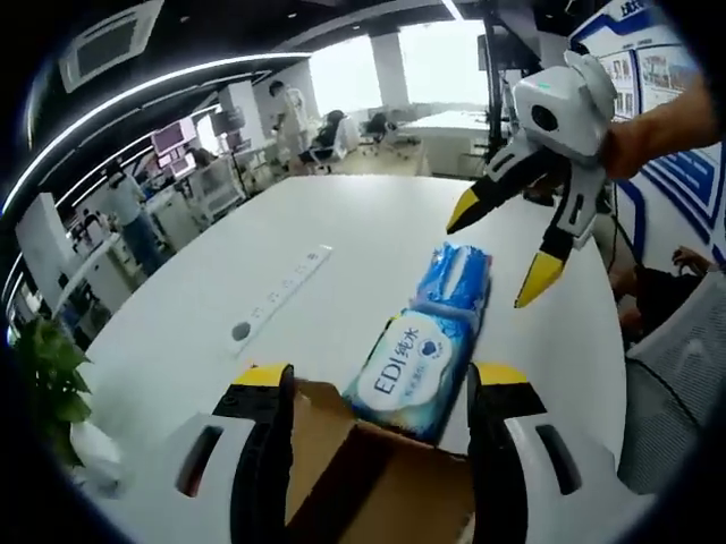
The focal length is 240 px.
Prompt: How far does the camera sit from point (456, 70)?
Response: Maybe 321.4cm.

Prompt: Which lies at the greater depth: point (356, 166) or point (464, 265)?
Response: Point (356, 166) is deeper.

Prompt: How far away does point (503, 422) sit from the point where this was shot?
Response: Approximately 5.7cm.

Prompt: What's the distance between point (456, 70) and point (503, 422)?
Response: Roughly 504.8cm.

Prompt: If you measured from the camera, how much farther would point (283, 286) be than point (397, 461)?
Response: That's about 24.6cm.

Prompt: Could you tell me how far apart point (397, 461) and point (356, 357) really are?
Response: Roughly 14.6cm.

